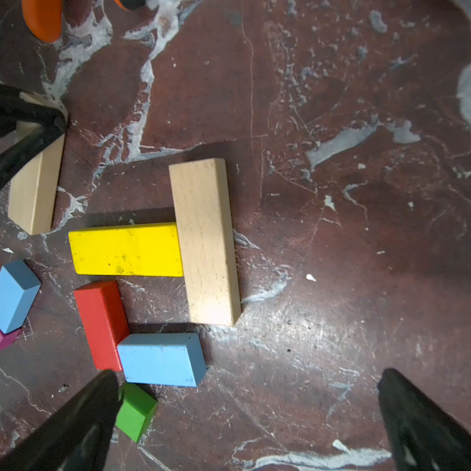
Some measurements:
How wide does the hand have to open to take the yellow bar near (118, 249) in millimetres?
31 mm
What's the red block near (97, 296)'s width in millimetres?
32 mm
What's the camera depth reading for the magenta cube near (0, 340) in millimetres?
243 mm
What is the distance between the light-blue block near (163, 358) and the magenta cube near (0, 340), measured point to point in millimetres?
183 mm
